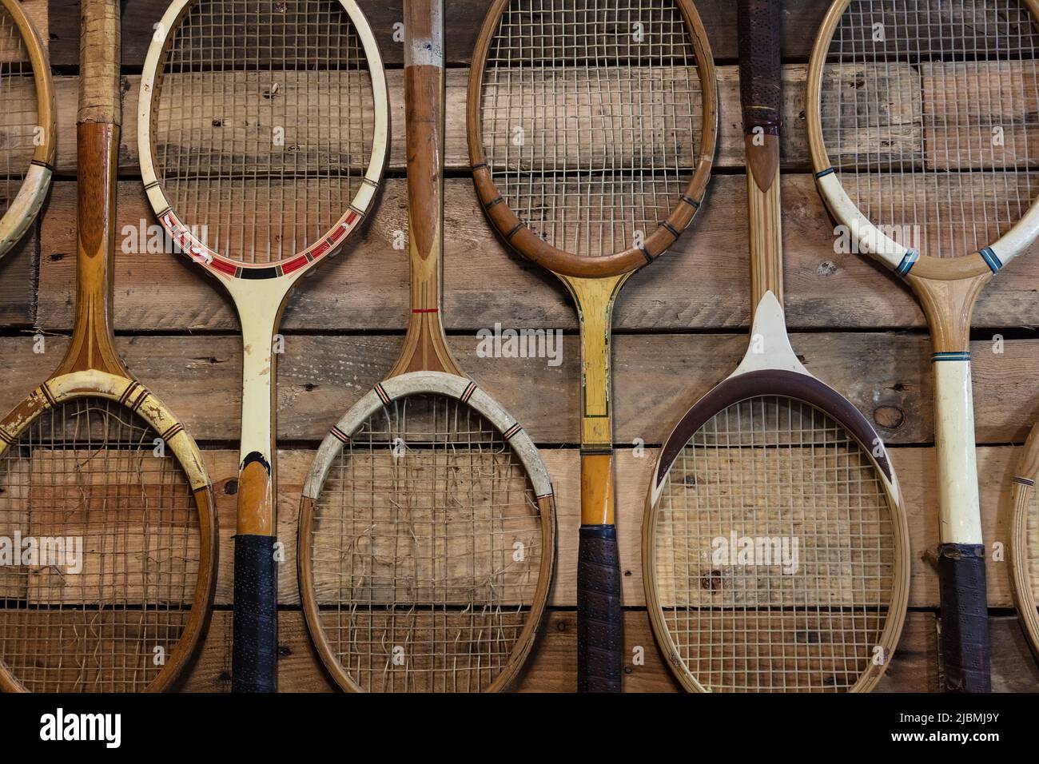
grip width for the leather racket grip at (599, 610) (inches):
1.6
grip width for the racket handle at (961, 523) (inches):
1.3
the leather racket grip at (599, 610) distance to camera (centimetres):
103.7
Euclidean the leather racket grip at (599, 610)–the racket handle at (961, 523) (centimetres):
33.8
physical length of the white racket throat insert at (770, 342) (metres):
0.072
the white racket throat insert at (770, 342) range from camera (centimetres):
106.8
